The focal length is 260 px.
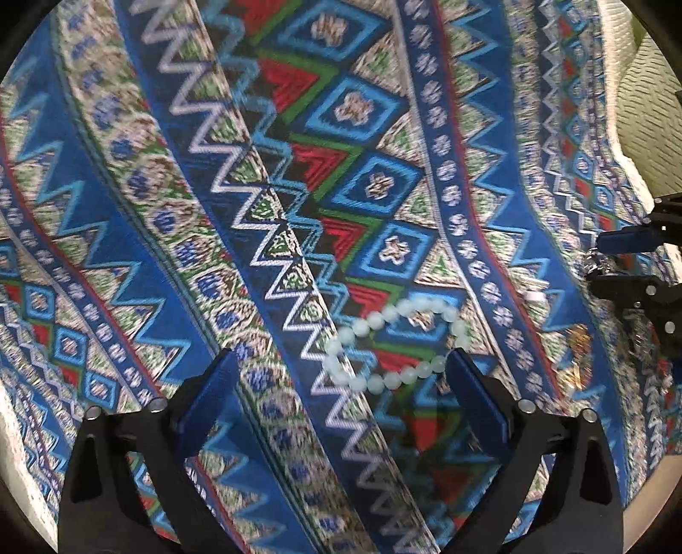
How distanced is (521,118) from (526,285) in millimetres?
111

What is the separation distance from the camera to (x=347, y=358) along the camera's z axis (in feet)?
0.42

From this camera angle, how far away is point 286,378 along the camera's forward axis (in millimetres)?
127

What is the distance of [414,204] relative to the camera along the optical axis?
0.13m

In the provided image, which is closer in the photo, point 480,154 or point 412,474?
point 412,474

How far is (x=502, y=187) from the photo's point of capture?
0.444 feet

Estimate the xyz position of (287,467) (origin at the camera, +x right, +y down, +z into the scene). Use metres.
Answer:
(-0.028, 0.101, 0.112)

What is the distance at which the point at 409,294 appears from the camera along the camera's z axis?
133mm

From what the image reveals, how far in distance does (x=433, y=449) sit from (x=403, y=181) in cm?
13.7

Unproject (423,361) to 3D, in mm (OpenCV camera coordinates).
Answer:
(42, 41, 123)

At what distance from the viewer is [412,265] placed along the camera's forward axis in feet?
0.44

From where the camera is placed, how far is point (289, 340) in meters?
0.13

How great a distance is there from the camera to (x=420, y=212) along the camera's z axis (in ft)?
0.43

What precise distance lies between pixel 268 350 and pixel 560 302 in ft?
0.56

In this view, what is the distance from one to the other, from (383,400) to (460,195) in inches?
4.63

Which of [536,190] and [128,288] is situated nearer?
[128,288]

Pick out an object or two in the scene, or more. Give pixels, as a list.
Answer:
- pale green bead bracelet (392, 345)
- patterned blue blanket (213, 191)
